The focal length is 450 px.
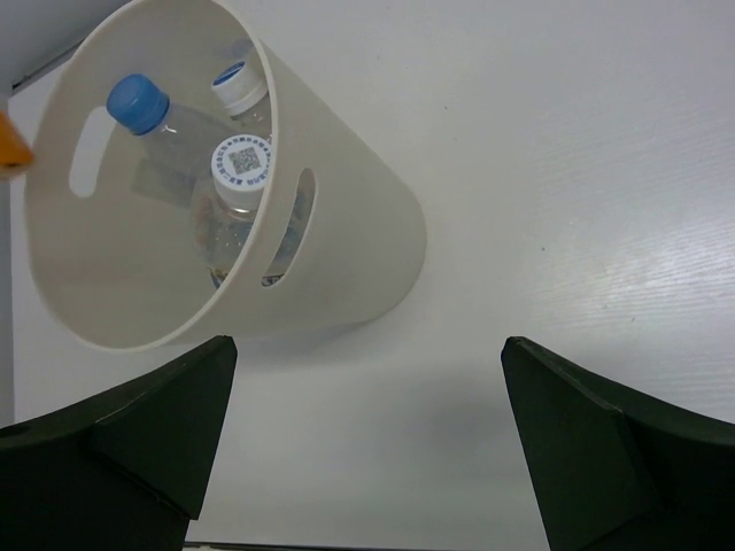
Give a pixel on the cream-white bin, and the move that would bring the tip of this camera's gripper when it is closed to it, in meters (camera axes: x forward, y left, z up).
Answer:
(356, 241), offset (0.130, 0.009, 0.046)

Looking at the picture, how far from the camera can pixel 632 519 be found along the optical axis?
2.98 inches

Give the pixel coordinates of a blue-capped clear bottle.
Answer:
(140, 107)

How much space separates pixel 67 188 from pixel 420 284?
10.93 inches

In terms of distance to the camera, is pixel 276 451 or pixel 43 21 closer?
pixel 276 451

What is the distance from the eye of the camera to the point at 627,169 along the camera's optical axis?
1.143 feet

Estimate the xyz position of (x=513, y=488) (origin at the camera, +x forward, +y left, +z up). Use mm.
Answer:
(361, -111, -167)

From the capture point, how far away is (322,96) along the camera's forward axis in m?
0.480

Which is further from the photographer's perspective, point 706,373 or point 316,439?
point 316,439

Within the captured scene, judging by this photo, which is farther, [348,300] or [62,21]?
[62,21]

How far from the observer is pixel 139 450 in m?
0.090

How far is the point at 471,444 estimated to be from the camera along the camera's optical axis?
37.9cm

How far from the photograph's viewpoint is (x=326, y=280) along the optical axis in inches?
10.61

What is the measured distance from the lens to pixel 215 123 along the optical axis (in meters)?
0.306

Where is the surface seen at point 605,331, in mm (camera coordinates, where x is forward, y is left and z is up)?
(344, -176, -38)

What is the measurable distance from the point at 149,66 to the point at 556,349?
1.146 feet

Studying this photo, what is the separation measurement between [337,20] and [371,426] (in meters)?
0.422

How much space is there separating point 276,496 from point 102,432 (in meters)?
0.428

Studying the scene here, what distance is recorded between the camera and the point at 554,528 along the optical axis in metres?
0.111
